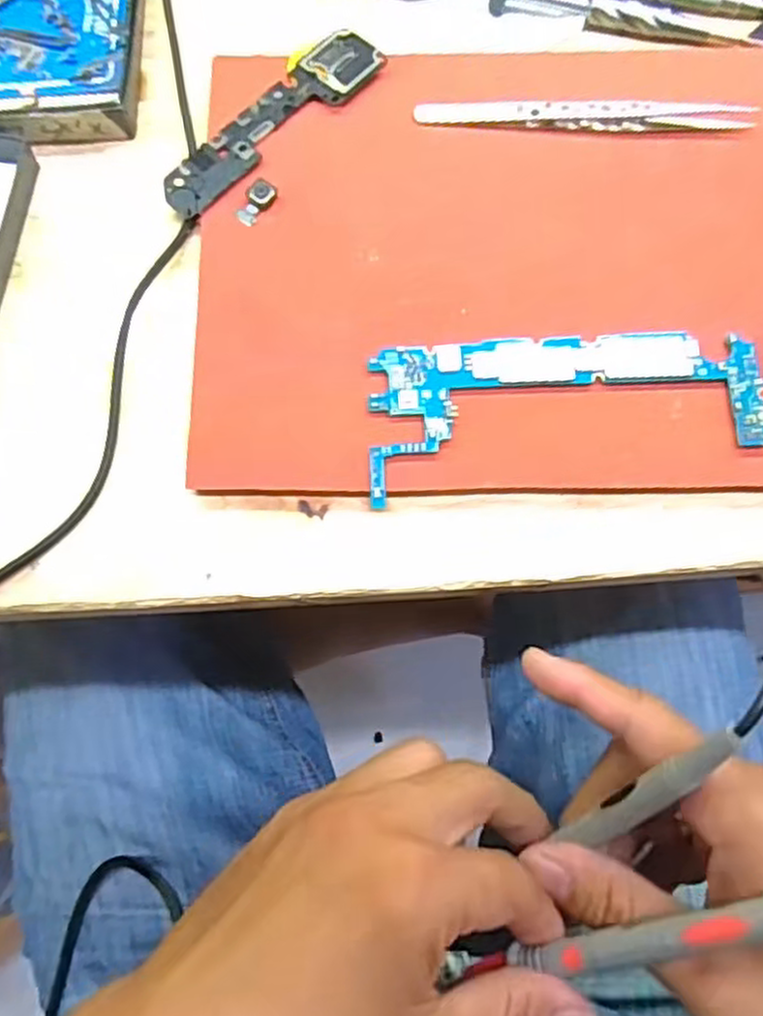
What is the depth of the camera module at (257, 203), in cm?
29.5
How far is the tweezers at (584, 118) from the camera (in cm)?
30.3
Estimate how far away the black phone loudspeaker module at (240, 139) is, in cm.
30.5
